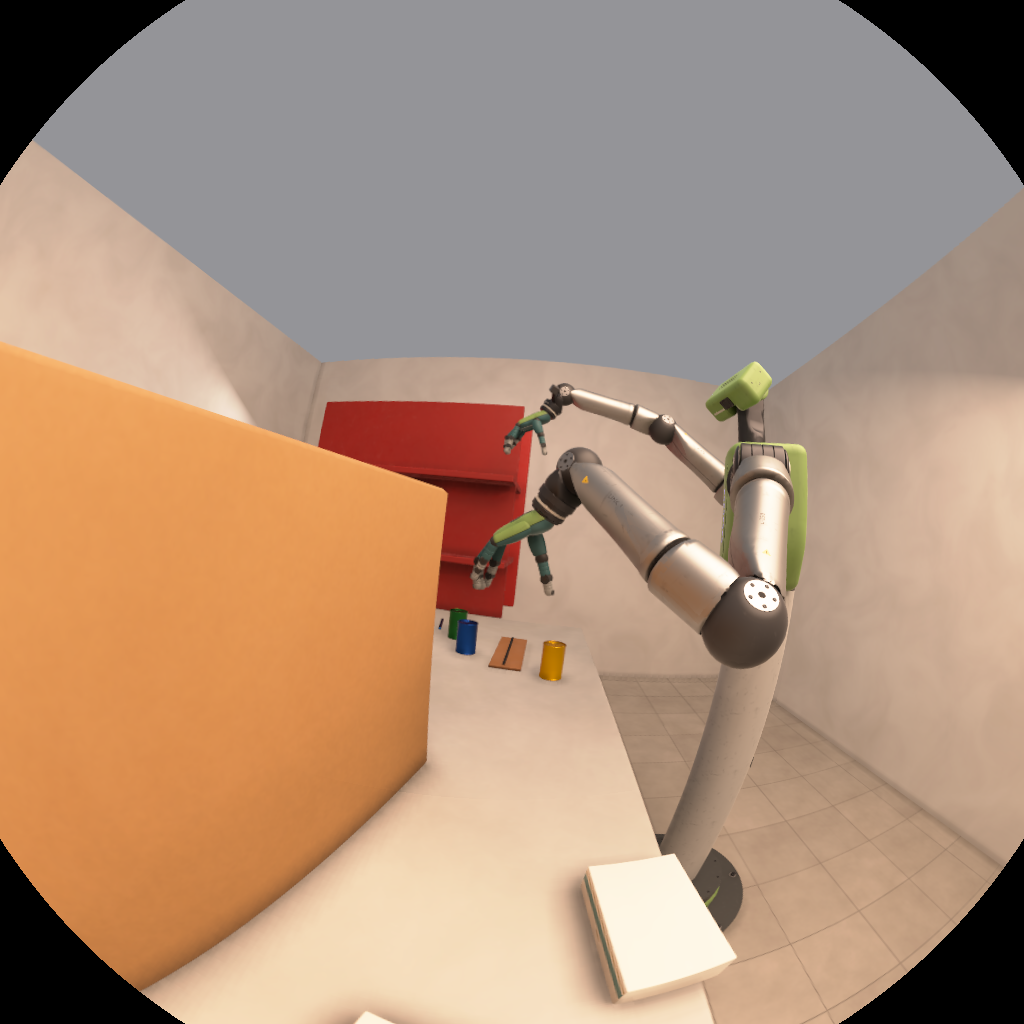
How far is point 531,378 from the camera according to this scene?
9.783 ft

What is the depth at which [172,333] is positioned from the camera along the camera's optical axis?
4.687ft

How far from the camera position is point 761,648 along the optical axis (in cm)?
26.6

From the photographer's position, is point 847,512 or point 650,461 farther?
point 650,461

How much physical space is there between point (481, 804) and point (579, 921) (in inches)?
8.72

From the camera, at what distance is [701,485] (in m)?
2.781

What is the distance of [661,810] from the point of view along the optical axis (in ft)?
3.514

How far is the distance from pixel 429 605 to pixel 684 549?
31.6 centimetres

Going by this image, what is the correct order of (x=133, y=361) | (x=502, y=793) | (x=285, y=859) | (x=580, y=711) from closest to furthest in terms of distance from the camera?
(x=285, y=859)
(x=502, y=793)
(x=580, y=711)
(x=133, y=361)

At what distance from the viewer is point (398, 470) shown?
151.8cm

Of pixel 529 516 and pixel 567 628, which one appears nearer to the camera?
pixel 529 516

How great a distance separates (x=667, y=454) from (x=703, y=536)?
29.40 inches

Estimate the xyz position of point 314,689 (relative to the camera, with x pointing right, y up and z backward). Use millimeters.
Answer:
(-166, -149, -251)

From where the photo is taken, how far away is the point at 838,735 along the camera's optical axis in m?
1.250

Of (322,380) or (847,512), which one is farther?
(322,380)

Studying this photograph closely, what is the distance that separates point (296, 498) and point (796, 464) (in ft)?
2.598

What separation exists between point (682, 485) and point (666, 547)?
8.993 feet

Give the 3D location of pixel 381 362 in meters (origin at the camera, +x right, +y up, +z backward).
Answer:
(-1.242, 1.423, -3.137)

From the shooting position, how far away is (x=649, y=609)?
108.53 inches

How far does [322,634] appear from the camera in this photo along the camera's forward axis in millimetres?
265

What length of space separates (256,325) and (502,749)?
326.7 centimetres

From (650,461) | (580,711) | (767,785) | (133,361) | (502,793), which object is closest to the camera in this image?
(502,793)

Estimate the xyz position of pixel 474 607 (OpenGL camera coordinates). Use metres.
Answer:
(-0.164, -0.419, -1.564)
